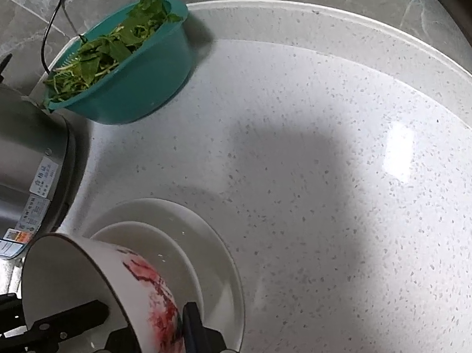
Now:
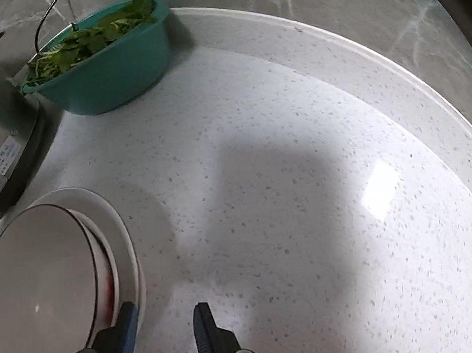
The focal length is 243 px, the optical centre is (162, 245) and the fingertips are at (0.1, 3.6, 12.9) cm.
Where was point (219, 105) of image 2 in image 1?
[258, 97]
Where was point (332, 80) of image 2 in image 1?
[354, 57]
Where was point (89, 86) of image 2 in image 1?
[122, 94]
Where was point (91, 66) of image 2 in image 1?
[119, 74]
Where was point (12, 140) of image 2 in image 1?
[48, 160]
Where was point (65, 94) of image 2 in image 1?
[93, 106]
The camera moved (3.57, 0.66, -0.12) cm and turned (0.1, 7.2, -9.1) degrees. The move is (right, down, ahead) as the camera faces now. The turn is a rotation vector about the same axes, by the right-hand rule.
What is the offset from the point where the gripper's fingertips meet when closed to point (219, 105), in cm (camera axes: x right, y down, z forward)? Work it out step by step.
Match in image 1: (258, 97)
Lens distortion: too large to triangulate
Depth ≈ 20.8 cm
Right of the camera ≈ 5.7 cm
Down from the camera ≈ -13.9 cm
Offset = (right, down, depth) − fingertips = (5.7, -13.9, 20.8) − (0.1, 3.6, 12.9) = (5.6, -17.5, 7.9) cm
Between the fingers? no
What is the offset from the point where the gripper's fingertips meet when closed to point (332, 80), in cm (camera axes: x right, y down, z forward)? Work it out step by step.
Match in image 1: (354, 57)
Lens distortion: too large to triangulate
Depth ≈ 15.1 cm
Right of the camera ≈ 16.7 cm
Down from the camera ≈ -16.2 cm
Offset = (right, down, depth) − fingertips = (16.7, -16.2, 15.1) − (0.1, 3.6, 12.9) = (16.6, -19.8, 2.2) cm
Between the fingers? no
